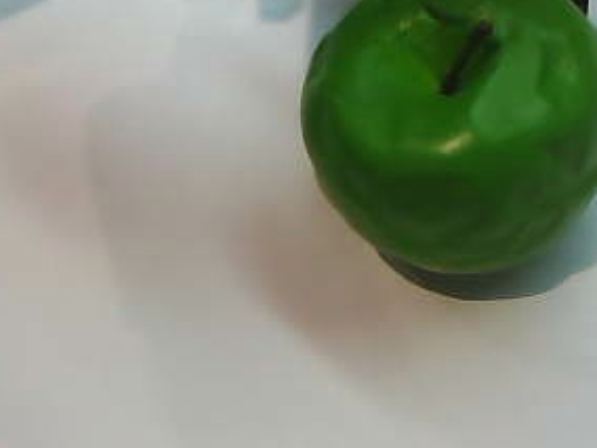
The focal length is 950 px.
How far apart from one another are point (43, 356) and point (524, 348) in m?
0.145

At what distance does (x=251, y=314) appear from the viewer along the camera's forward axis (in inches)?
11.33

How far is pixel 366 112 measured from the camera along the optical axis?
0.230 metres

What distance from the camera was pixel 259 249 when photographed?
296 mm

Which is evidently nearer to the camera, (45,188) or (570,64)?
(570,64)

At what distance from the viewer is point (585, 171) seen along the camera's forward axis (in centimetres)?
23.1

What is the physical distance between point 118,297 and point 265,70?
9.1cm

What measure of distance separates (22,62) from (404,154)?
183 millimetres

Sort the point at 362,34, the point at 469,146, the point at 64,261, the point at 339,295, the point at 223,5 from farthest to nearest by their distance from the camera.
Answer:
the point at 223,5 → the point at 64,261 → the point at 339,295 → the point at 362,34 → the point at 469,146

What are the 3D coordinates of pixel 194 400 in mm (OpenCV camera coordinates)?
(-30, 52, 280)

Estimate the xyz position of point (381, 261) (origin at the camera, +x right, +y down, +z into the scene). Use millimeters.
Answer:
(25, 11, 286)

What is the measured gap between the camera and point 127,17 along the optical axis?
0.346 m

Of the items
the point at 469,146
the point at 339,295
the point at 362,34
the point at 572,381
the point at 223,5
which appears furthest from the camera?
the point at 223,5

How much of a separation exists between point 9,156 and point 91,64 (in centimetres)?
4.4

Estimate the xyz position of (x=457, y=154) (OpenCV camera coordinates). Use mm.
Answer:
(36, -16, 220)

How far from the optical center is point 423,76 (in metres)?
0.236

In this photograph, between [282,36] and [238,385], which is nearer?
[238,385]

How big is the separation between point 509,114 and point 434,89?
0.022m

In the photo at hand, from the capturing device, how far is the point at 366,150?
0.228 m

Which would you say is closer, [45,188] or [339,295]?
[339,295]

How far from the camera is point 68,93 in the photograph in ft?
1.107

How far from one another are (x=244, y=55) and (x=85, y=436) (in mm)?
136

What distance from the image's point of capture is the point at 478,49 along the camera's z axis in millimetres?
230
